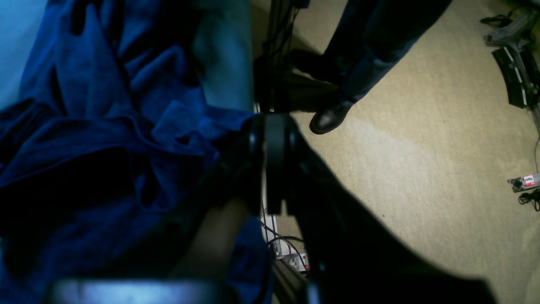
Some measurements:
Depth of the table @ (224,51) from the viewer (cm)? Answer in a sentence.
Answer: That's 24.4 cm.
Tell which is farther away: point (447,248) or the t-shirt @ (105,126). Answer in a sentence.
Answer: Point (447,248) is more distant.
How far off is point (338,152) from whoever took this picture (cm)? Tell me briefly.
Answer: 108.5 cm, roughly.
Say the depth of point (369,151). I need it in cm. Tell me briefly.
Answer: About 110.2 cm from the camera.
